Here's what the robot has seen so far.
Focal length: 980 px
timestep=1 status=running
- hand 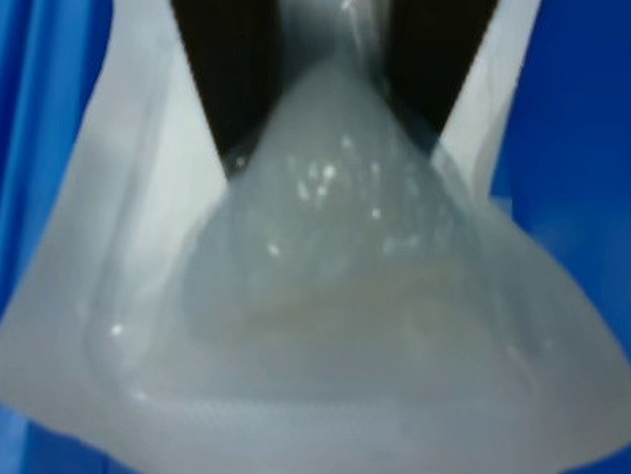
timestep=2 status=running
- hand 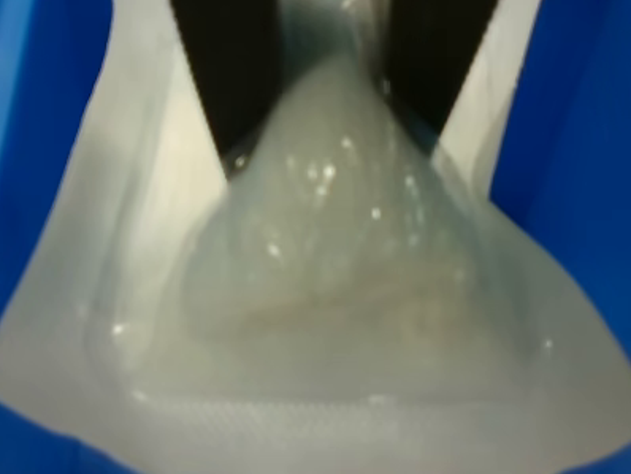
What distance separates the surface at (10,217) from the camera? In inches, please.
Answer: 7.2
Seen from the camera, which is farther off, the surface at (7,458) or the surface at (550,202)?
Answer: surface at (550,202)
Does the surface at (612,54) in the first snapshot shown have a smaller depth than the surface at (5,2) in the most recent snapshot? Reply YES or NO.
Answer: NO
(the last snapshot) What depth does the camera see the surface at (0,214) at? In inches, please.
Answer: 7.0
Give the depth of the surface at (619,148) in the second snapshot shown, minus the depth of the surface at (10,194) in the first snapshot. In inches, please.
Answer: 1.5
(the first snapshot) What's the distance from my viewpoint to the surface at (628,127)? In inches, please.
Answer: 9.0
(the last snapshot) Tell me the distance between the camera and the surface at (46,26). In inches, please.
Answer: 8.1
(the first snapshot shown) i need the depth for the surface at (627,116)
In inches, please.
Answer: 9.0
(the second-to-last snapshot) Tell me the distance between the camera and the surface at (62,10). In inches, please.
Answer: 8.0
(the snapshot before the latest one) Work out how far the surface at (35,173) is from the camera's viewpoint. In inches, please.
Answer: 7.3
